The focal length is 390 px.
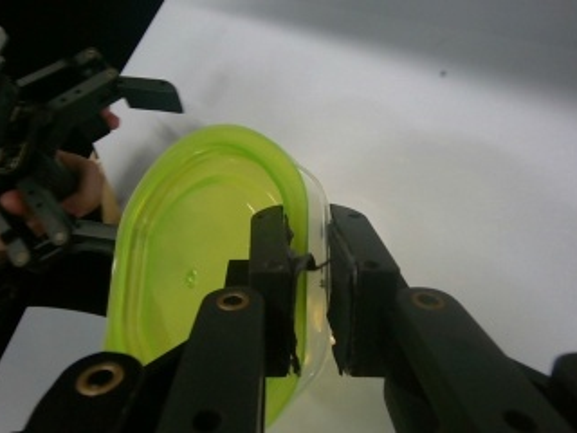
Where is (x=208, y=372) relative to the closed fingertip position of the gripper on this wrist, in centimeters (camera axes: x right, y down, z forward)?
(-1.5, 1.4, -5.7)

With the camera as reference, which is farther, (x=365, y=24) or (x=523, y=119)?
(x=365, y=24)

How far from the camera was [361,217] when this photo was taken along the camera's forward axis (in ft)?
0.353

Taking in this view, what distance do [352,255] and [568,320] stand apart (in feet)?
0.254

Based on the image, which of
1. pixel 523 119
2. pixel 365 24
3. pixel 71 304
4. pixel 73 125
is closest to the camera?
pixel 523 119

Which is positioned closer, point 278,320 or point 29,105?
point 278,320

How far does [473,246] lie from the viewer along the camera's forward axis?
0.457 ft

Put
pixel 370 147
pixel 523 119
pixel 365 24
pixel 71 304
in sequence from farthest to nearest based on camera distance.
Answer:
pixel 71 304 → pixel 365 24 → pixel 370 147 → pixel 523 119

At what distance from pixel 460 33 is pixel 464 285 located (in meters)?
0.108

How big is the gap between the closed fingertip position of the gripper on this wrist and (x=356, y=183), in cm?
7.7

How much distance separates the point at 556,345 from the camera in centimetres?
11.6

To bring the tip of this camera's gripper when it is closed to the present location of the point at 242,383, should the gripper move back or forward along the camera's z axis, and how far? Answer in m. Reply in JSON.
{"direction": "back", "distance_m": 0.059}

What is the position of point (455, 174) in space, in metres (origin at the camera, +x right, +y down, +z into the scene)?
(0.063, -0.016, 0.152)

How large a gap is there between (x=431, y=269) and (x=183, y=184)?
11.6 cm

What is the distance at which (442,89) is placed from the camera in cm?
16.7

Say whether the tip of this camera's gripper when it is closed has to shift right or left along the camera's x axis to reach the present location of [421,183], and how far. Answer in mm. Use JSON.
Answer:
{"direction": "right", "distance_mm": 49}

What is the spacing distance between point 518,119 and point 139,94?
21.0 centimetres

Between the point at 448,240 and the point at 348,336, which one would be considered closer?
the point at 348,336

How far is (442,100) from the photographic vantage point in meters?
0.166

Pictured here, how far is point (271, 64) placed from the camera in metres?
0.258

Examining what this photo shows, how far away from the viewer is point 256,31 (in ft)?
0.926

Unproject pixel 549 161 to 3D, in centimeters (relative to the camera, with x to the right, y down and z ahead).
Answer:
(8.6, -1.8, 13.2)

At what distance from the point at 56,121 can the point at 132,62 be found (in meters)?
0.228

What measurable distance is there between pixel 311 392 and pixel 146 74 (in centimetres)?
35.3

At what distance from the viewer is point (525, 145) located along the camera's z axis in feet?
0.455

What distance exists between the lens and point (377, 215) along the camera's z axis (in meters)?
0.168

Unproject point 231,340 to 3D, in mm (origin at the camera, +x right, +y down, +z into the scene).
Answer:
(-9, 20, 62)
